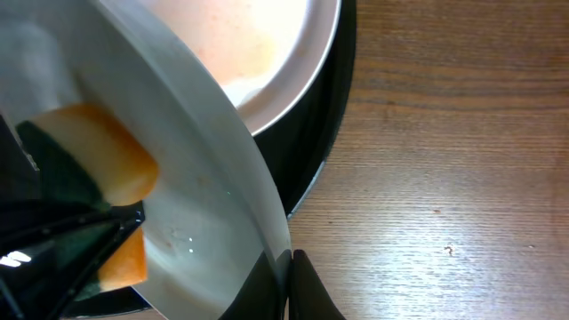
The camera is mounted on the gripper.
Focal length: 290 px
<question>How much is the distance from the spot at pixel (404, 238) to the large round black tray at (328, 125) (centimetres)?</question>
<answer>Roughly 10.7 cm</answer>
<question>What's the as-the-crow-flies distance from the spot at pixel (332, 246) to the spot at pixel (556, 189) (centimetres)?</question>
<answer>Roughly 16.8 cm</answer>
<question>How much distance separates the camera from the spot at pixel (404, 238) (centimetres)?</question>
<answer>Roughly 21.3 cm</answer>
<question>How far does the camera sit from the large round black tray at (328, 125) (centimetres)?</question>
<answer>Roughly 17.8 cm</answer>
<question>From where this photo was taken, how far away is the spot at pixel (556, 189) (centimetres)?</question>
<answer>Roughly 20.9 cm</answer>
